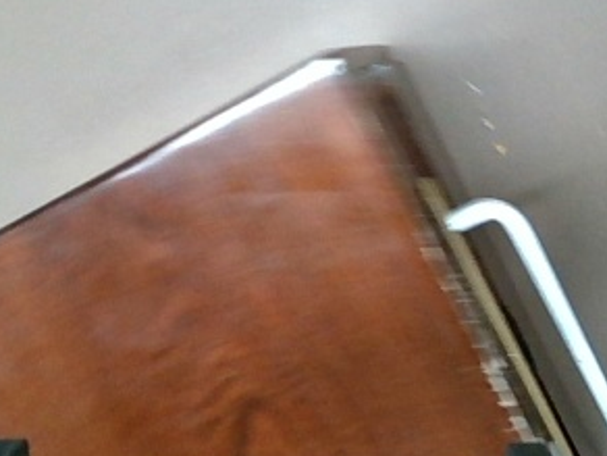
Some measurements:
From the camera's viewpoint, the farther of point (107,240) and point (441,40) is point (441,40).
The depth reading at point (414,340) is 13 inches.
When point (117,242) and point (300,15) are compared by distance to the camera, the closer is point (117,242).
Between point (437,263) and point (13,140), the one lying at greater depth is point (13,140).
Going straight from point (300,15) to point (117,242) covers 9 inches.
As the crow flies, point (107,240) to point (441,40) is 10 inches.
